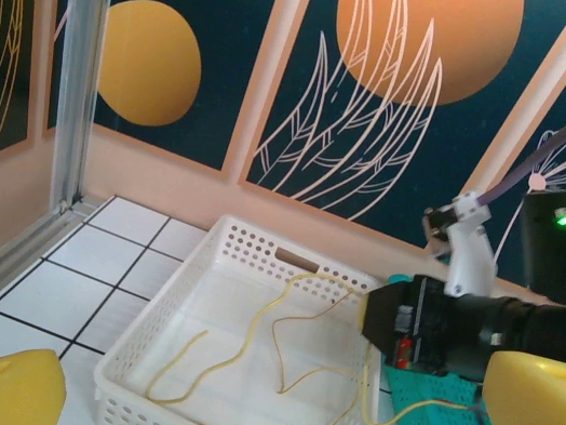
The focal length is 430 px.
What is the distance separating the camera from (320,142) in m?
0.636

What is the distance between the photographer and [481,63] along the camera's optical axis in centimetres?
56.3

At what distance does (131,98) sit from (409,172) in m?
0.432

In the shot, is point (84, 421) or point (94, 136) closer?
point (84, 421)

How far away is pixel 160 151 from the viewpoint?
2.206ft

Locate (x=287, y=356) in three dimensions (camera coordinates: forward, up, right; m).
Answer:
(0.547, -0.185, 0.006)

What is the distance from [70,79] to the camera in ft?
1.968

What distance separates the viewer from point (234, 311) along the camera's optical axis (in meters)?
0.582

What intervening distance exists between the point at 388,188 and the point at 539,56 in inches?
10.01

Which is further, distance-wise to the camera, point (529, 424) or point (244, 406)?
point (244, 406)

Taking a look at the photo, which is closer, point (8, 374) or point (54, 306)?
point (8, 374)

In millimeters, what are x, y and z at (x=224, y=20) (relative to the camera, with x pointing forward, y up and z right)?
(575, 260, -80)

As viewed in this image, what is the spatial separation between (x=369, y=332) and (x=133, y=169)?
0.500 meters

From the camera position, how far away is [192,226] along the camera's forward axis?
72.2 cm

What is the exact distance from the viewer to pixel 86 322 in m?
0.483

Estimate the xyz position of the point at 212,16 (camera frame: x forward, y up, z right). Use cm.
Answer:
(57.4, 26.4, -9.6)

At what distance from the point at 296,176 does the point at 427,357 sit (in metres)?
0.410

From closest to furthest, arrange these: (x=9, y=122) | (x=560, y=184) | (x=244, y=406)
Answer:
(x=244, y=406)
(x=9, y=122)
(x=560, y=184)

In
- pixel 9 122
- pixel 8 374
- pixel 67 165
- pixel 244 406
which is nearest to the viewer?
pixel 8 374

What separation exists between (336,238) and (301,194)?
0.096m

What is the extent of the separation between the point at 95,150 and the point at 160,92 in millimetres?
156

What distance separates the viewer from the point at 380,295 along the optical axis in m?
0.341

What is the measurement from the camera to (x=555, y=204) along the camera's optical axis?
23.1 cm
